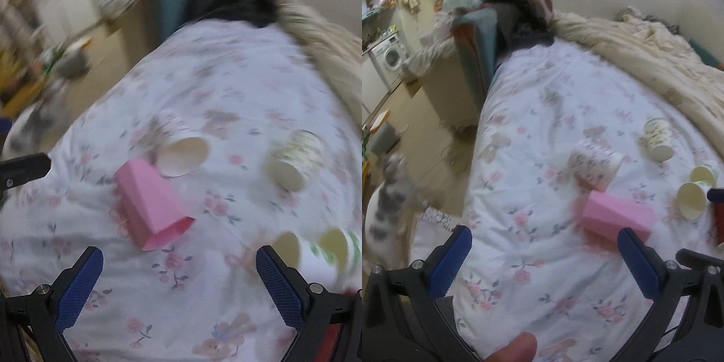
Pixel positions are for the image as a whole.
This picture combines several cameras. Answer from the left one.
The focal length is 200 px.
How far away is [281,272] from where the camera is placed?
0.08 metres

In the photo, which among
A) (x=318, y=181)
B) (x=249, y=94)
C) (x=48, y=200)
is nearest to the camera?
(x=48, y=200)

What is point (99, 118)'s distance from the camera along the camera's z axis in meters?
0.30

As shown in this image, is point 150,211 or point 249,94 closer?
point 150,211

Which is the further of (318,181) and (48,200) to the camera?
(318,181)

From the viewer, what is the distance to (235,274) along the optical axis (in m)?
0.21

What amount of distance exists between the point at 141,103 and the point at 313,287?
1.114 feet

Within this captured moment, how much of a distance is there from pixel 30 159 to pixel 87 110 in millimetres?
248

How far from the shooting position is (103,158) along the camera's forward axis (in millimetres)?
281

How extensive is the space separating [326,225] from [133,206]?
10.84 inches

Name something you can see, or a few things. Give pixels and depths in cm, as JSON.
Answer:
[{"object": "white patterned cup", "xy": [182, 155], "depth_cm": 24.7}, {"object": "yellow-patterned cup", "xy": [297, 159], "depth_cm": 21.9}, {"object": "plain white cup", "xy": [303, 257], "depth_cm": 15.4}, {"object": "pink faceted cup", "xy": [152, 207], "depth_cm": 19.2}, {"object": "green-banded cup", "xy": [343, 249], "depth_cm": 16.2}]

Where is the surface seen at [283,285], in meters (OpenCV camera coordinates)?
(0.048, 0.048, 0.073)

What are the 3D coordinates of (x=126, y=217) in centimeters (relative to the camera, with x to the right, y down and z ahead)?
(-7.1, 4.7, 24.5)

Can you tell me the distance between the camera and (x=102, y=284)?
20.4cm

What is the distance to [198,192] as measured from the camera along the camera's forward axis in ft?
0.85

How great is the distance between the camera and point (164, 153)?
0.740ft

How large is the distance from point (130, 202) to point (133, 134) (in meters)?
0.14

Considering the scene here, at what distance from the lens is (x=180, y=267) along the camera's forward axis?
8.72 inches
